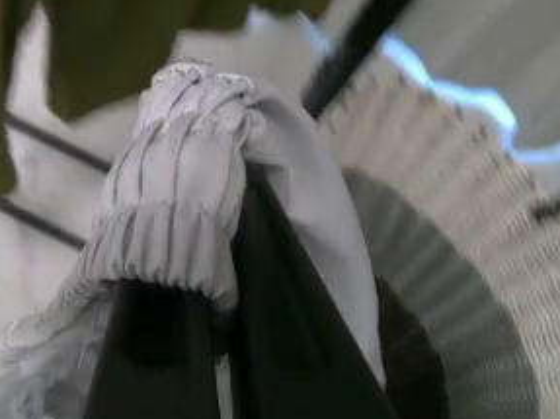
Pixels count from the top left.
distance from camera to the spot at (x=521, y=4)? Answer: Roughly 46.7 inches.
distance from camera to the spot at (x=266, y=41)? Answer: Roughly 51.5 inches.
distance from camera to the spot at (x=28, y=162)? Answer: Roughly 38.9 inches.
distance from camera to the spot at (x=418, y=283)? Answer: Roughly 35.2 inches.
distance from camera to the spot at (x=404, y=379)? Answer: Roughly 37.5 inches.
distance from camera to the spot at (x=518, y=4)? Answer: Roughly 46.8 inches.
